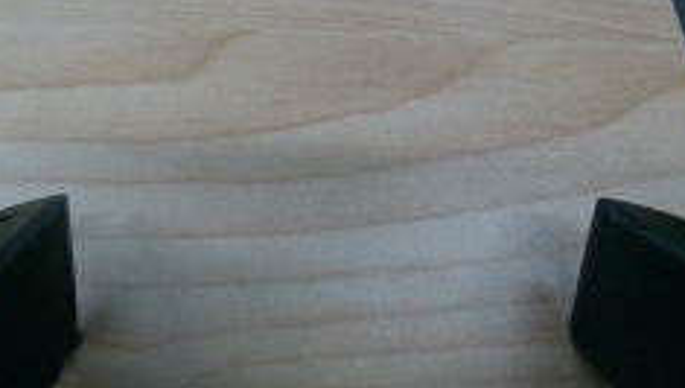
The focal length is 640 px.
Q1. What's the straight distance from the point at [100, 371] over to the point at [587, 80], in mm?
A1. The vector from the point at [100, 371] to the point at [587, 80] has a length of 106 mm.

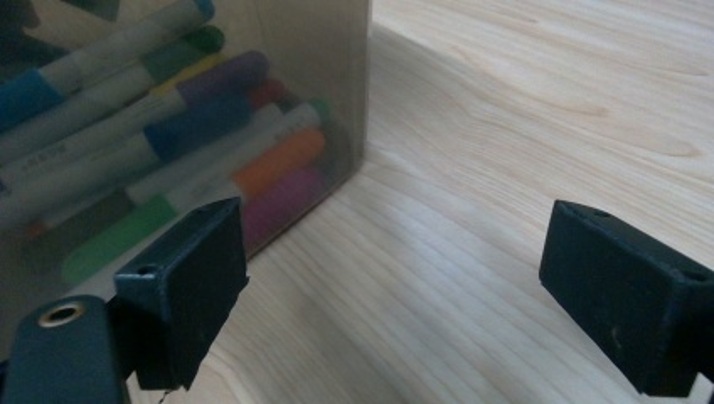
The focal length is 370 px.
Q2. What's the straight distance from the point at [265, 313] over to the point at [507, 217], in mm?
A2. The vector from the point at [265, 313] to the point at [507, 217] has a length of 109 mm.

